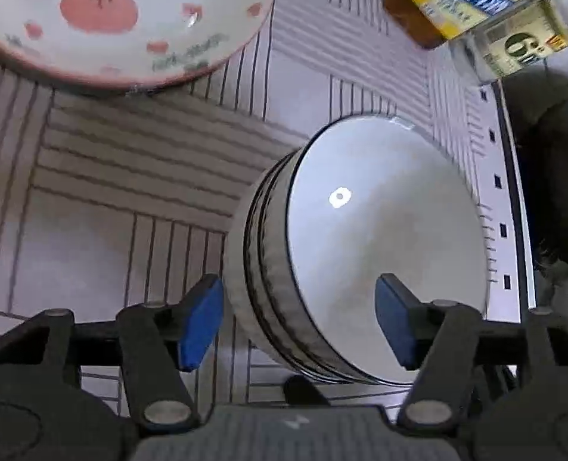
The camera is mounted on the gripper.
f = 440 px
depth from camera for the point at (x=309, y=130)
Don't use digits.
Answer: Two hundred sixty-nine millimetres.
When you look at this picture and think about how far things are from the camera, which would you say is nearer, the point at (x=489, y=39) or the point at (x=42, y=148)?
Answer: The point at (x=42, y=148).
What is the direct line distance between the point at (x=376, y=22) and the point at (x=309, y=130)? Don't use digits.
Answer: One hundred seventy-nine millimetres.
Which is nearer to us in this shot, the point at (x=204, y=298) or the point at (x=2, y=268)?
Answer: The point at (x=204, y=298).
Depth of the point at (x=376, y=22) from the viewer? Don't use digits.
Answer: Three hundred seventy-four millimetres.
